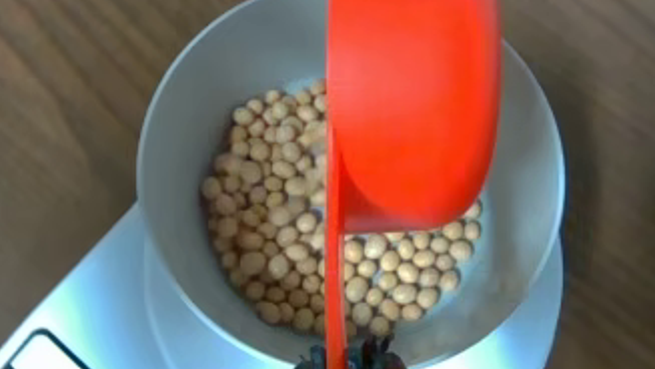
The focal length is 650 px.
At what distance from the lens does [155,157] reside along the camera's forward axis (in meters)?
0.188

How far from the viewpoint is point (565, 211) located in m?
0.266

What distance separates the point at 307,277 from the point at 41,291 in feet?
0.384

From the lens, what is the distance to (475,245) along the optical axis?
0.698ft

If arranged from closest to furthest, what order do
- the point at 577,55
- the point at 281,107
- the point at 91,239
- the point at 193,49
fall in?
the point at 193,49 < the point at 281,107 < the point at 91,239 < the point at 577,55

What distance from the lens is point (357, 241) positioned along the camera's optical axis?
0.213 meters

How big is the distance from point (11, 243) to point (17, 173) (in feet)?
0.099

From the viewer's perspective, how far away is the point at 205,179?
21.3 cm

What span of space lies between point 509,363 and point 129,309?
13.1 cm

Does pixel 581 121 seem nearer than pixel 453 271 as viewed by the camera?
No

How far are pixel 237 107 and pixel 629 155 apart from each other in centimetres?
16.8

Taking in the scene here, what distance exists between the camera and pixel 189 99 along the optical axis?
20.2 cm

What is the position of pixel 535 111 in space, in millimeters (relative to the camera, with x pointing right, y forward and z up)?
(61, 188, 21)

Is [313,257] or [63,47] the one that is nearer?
[313,257]

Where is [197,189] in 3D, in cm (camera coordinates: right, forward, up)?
(-4.2, 21.0, -0.2)

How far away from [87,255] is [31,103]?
86 mm

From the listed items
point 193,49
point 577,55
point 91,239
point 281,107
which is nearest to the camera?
point 193,49

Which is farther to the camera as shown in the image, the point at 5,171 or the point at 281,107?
the point at 5,171

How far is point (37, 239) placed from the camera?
10.31 inches

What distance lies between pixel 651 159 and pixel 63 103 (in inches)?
9.99

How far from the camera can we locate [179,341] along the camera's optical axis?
212mm

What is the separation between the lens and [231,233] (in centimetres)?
20.8

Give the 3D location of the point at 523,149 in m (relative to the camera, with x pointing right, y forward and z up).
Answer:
(0.059, 0.195, 0.011)
